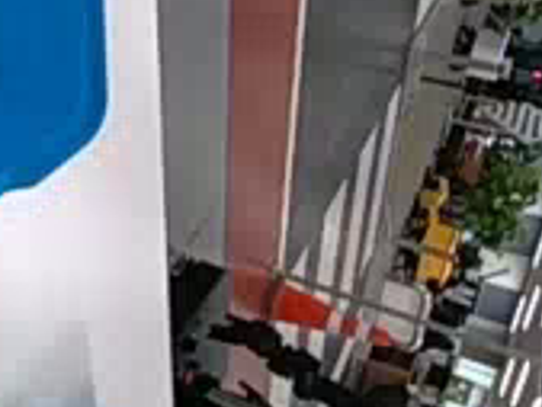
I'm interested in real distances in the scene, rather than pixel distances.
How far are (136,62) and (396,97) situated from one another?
663.8 cm

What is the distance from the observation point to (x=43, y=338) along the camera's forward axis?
0.564 meters

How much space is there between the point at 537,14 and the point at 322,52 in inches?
231.53

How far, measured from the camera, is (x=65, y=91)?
0.392 meters

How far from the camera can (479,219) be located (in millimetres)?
11681

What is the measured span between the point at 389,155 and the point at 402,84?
0.791 m

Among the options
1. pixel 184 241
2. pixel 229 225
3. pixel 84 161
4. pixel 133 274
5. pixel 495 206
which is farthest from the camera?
pixel 495 206

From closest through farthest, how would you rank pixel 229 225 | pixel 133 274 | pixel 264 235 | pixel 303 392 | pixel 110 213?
pixel 110 213 < pixel 133 274 < pixel 303 392 < pixel 229 225 < pixel 264 235

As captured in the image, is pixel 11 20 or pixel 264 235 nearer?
pixel 11 20

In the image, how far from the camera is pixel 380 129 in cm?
668.9

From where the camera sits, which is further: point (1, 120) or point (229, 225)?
point (229, 225)

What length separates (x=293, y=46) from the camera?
3649 mm

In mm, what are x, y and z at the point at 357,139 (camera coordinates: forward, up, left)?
(5744, 534, -688)

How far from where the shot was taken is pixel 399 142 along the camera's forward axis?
7826 millimetres

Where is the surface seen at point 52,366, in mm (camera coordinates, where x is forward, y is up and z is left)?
(591, -140, 187)

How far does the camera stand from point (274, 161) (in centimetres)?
385.6

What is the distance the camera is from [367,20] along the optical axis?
4982 millimetres

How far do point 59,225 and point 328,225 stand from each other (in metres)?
5.085

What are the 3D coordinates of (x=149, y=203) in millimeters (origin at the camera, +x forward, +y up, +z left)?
(677, 1, 121)

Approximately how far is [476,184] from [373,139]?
577.8 cm

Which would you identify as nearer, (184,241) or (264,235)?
(184,241)

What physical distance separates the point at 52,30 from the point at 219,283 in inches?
76.57

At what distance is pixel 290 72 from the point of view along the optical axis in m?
3.720
